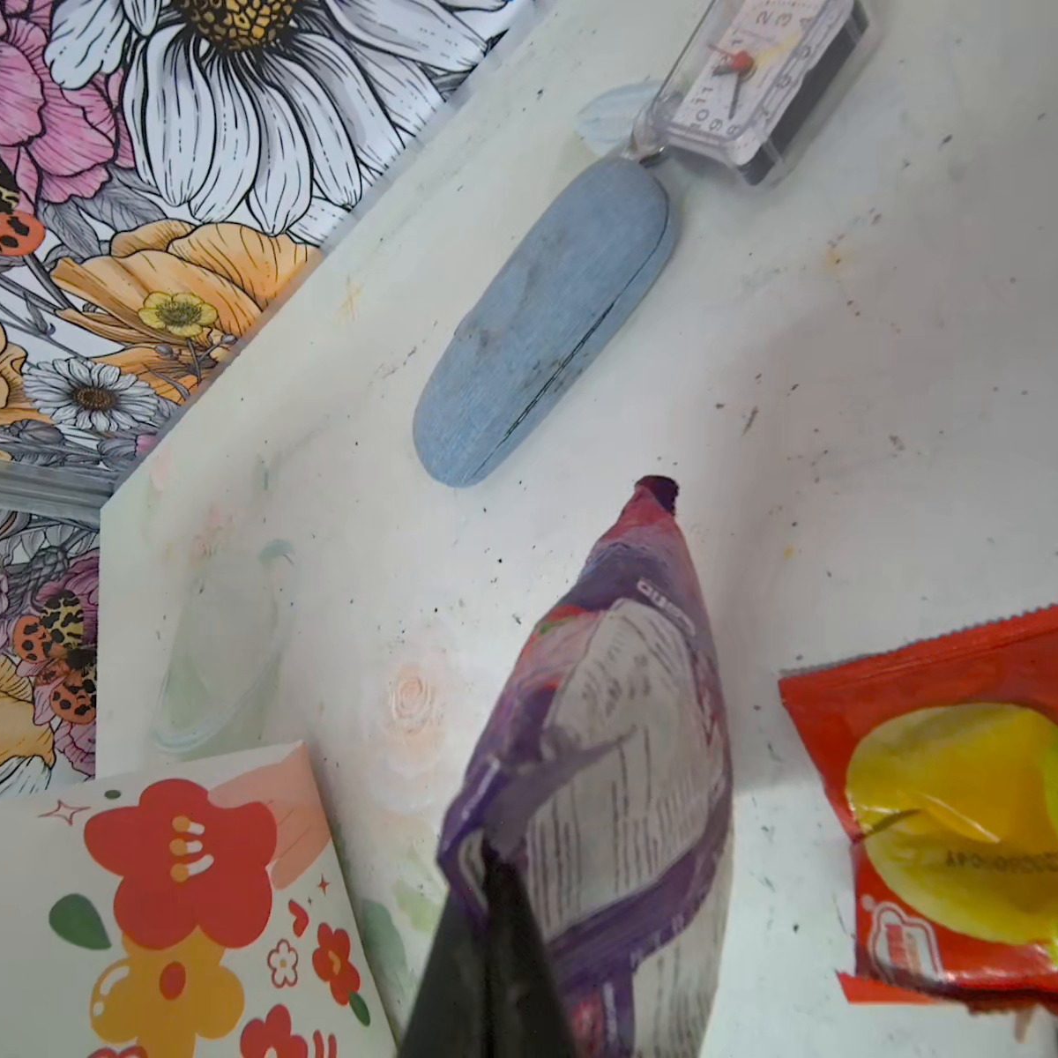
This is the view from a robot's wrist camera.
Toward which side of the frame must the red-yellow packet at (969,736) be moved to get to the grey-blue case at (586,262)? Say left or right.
left
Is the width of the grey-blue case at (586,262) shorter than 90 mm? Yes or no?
yes
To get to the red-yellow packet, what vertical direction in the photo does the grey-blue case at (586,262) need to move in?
down
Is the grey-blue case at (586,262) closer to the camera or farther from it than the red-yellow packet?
farther
